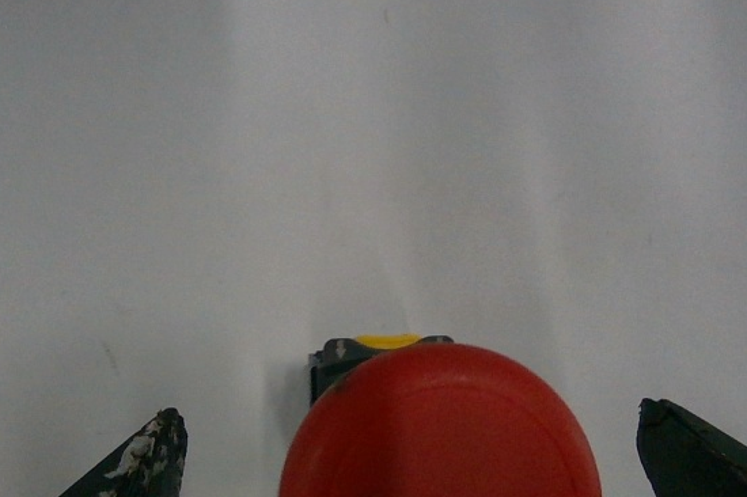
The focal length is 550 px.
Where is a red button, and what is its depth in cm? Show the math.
Pixel: (440, 492)
Endpoints: (281, 479), (598, 479)
Size in pixels = 598 - 281 = 317 px
Actual size ≈ 3.9 cm
Depth = focal length * actual size / size in pixels = 550 * 3.9 / 317 = 6.8 cm
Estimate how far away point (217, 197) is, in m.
0.144
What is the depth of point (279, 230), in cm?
14.4
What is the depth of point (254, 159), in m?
0.146
